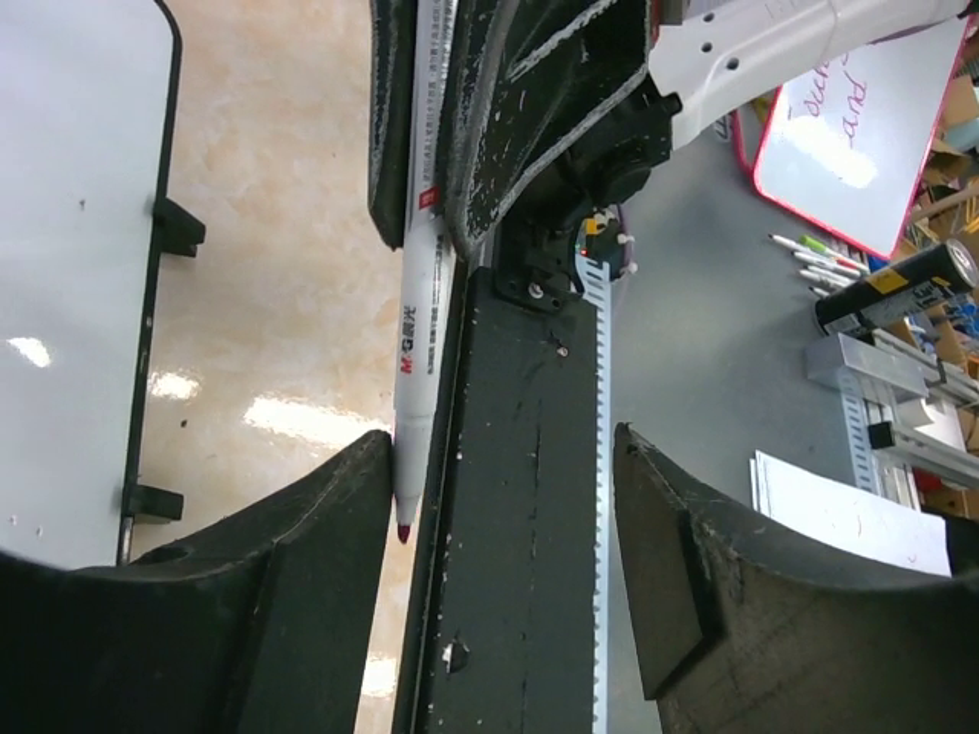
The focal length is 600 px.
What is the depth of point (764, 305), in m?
0.65
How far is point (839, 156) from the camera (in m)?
0.80
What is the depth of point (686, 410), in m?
0.52
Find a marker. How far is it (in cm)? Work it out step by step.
Pixel: (426, 260)
Edges: (403, 270), (452, 273)
Size in the image = √((452 - 403)² + (273 - 270)²) = 49 px
Actual size ≈ 1.0 cm
Depth = focal length · actual size / size in the image = 600 · 1.0 / 49 = 12.2 cm
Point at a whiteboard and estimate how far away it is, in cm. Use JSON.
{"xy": [851, 123], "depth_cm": 79.6}
